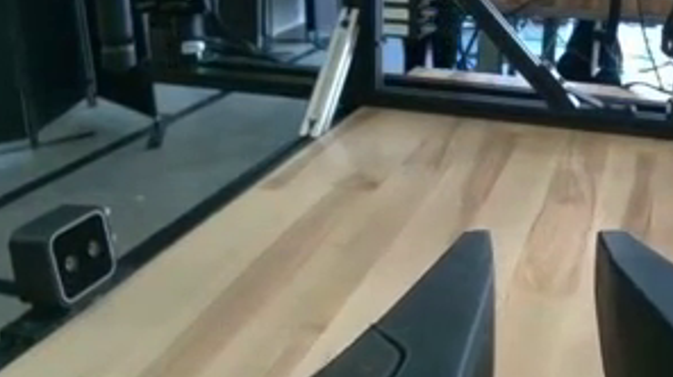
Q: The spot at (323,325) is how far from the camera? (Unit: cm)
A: approx. 44.2 centimetres
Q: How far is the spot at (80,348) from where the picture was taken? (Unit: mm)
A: approx. 437 millimetres
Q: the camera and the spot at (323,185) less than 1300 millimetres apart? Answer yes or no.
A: yes
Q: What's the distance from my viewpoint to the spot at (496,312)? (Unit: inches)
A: approx. 17.4 inches
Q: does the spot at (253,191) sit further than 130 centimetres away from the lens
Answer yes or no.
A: no
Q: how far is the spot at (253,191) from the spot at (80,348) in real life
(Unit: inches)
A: approx. 8.5 inches
